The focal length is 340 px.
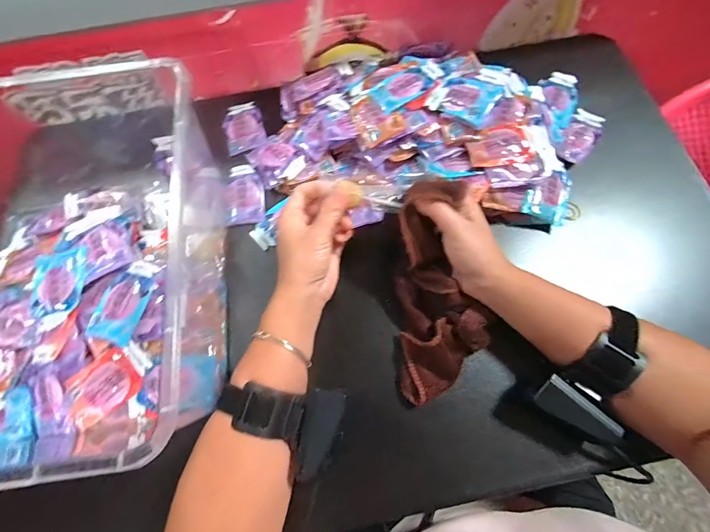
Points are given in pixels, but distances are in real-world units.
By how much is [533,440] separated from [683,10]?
1.261 m

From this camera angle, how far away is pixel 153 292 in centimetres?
33.0

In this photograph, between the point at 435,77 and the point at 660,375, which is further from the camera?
the point at 435,77

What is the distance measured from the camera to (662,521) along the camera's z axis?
2.885 ft

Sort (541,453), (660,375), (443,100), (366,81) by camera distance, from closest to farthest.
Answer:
1. (660,375)
2. (541,453)
3. (443,100)
4. (366,81)

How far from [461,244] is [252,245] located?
22.1 centimetres

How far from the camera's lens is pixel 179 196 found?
380 mm

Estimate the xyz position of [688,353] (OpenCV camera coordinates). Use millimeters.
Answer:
(255, 67, 263)

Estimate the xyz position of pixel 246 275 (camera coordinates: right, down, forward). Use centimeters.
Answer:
(-11.7, 1.1, 37.2)

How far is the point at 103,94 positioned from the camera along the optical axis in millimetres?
424

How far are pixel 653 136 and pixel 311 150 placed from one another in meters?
0.416

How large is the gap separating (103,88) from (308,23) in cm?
25.8

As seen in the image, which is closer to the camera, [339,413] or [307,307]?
[339,413]

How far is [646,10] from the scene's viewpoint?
3.333ft

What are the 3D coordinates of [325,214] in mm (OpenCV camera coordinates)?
(-26, -46, 307)

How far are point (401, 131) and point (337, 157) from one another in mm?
81

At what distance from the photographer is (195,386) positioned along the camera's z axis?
309mm

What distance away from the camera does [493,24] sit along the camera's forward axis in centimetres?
44.2

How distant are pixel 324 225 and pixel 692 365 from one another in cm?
30.5

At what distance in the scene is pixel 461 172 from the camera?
0.360m

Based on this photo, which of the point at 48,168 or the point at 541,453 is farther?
the point at 48,168

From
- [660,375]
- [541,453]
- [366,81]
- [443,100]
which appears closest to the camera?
[660,375]

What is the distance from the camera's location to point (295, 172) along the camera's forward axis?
0.387m
